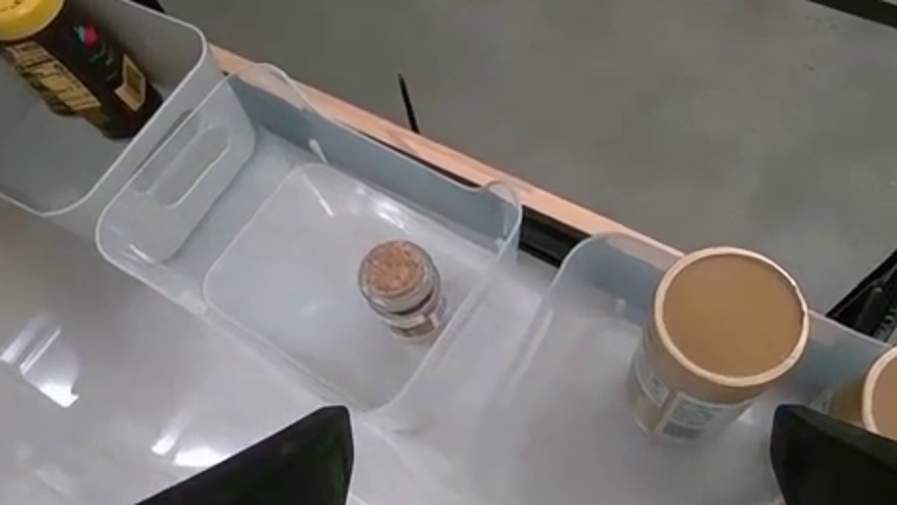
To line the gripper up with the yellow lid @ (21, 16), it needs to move 28.7 cm left.
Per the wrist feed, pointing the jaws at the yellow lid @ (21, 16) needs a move up.
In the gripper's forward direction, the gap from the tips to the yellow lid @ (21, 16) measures 29.1 cm.
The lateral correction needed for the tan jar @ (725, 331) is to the right.
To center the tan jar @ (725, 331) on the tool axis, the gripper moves 7.4 cm right and 3.2 cm down.
